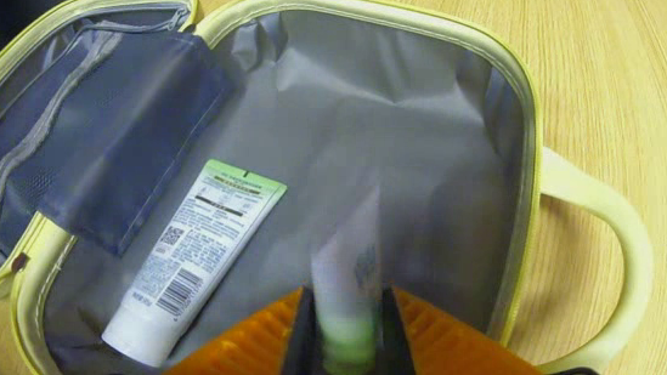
distance from camera to the pale yellow suitcase seen at 526,155? (in centimeters) Just the number.
16.8
Is the surface at 420,266 more in the foreground than the surface at 582,60? True or false?
True
From the camera's point of view, which is nearer: the surface at 292,337 or the surface at 263,293?
surface at 292,337
How far back from the lens is the surface at 332,169? (in centimeters) Just the number.
24.6
Quick one: depth of the surface at 222,293? (in centimeters) Just the number.
20.8
